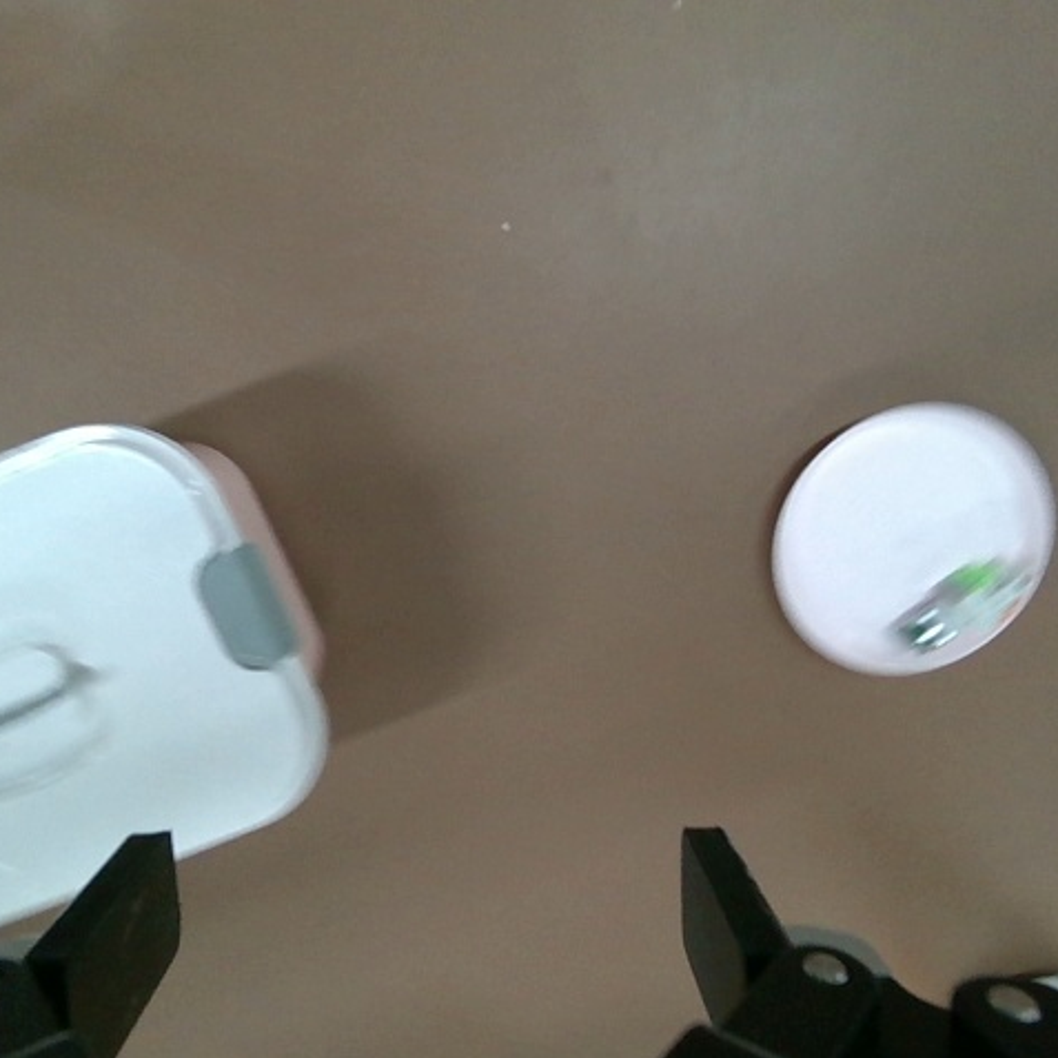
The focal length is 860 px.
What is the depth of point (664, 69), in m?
0.529
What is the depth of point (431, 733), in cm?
63.4
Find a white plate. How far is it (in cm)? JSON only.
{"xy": [928, 491], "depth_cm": 58.2}
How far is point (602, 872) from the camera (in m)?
0.658
